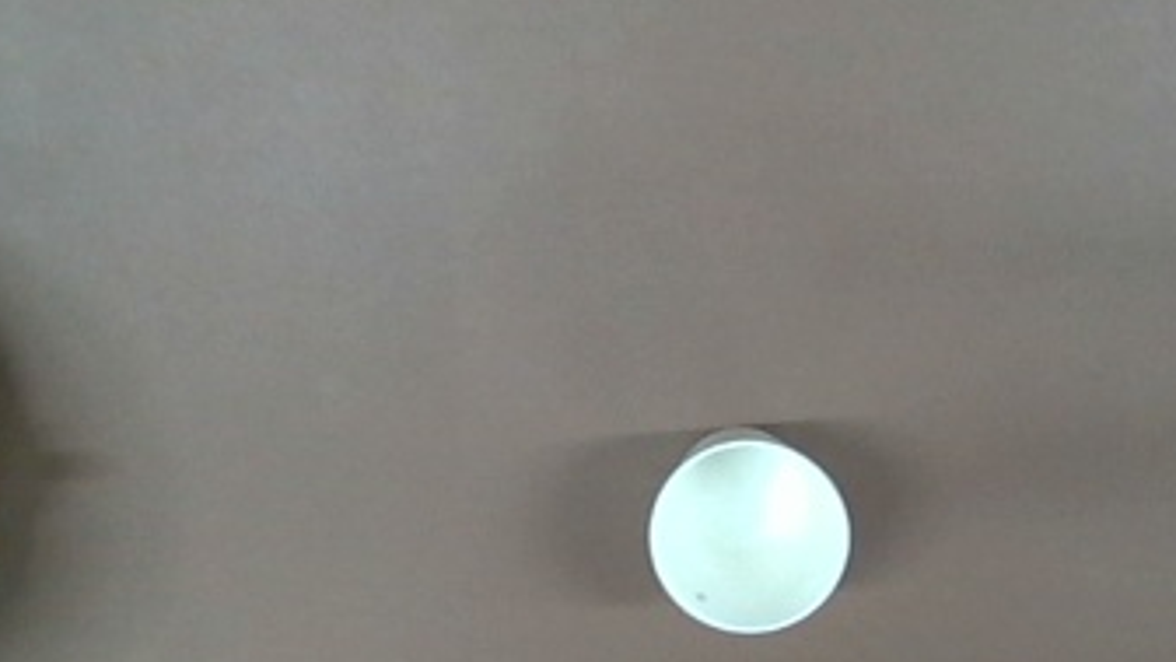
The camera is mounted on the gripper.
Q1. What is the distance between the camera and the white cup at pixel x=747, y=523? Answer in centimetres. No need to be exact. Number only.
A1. 57

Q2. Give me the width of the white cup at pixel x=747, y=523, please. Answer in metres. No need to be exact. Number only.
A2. 0.08

